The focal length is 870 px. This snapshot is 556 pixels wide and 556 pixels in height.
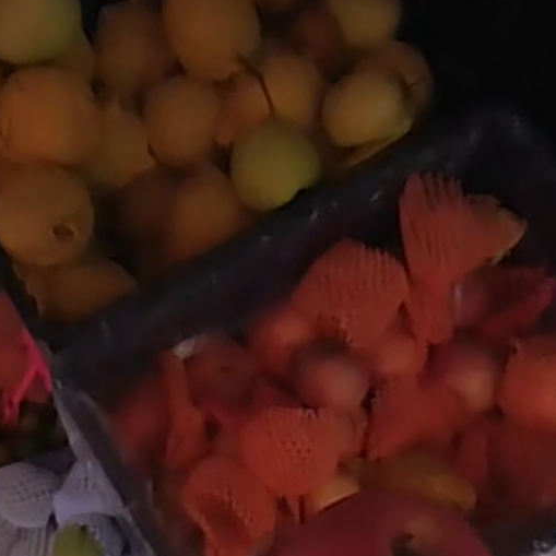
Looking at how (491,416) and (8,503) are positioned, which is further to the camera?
(8,503)

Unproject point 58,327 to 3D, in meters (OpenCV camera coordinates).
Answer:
(-0.189, 0.042, 0.734)

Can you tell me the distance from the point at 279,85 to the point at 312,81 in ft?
0.101

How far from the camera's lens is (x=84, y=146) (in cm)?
80.1

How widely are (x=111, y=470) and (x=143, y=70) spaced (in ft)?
1.406

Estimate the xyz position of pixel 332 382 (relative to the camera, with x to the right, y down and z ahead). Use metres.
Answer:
(0.050, 0.099, 0.815)

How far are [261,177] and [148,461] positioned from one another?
10.85 inches

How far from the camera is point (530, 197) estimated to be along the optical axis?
2.938 ft

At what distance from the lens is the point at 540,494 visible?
82.1cm

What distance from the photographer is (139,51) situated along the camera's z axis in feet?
2.995

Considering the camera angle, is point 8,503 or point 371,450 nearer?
point 371,450

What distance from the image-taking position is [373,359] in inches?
32.81

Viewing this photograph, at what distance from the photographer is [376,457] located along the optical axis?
0.836m

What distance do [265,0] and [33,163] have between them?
0.995 ft

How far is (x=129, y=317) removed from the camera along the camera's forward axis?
75.2 centimetres

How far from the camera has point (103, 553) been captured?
36.67 inches

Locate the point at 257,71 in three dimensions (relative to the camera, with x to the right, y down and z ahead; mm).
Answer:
(-23, -186, 844)

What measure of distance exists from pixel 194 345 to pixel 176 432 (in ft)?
0.374

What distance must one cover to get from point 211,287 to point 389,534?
517mm

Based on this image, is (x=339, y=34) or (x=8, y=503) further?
(x=8, y=503)

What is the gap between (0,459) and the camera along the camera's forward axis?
1.073 m
